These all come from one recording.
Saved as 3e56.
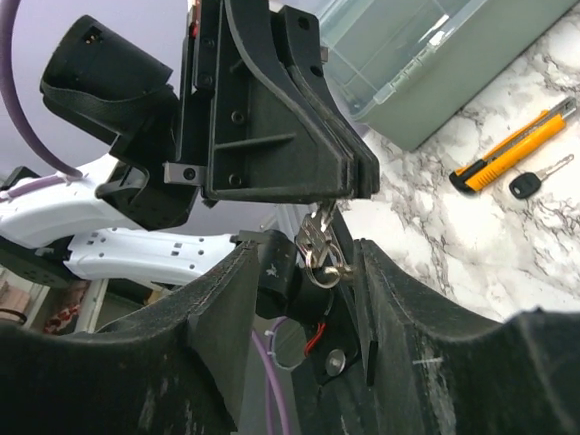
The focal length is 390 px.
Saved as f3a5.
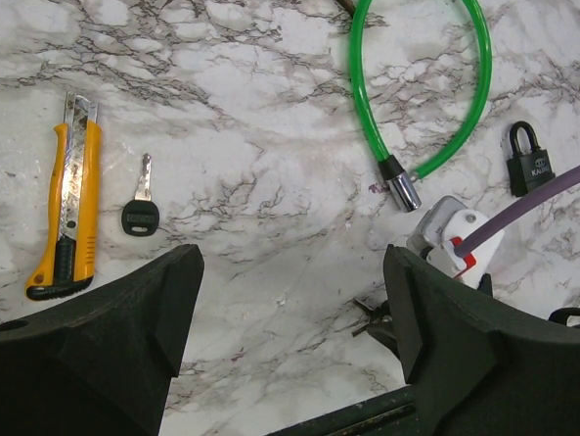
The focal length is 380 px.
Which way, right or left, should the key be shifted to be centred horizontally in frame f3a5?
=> right
